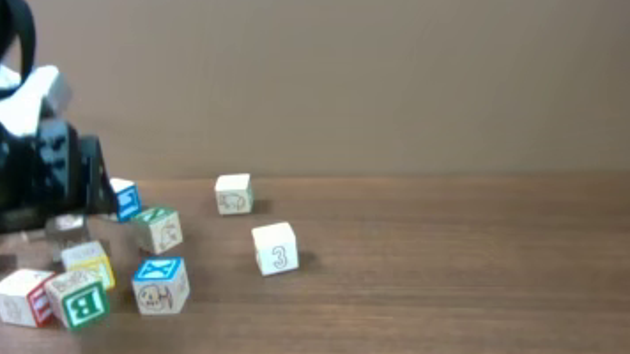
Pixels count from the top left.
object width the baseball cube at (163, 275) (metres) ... 0.038
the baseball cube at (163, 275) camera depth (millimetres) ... 411
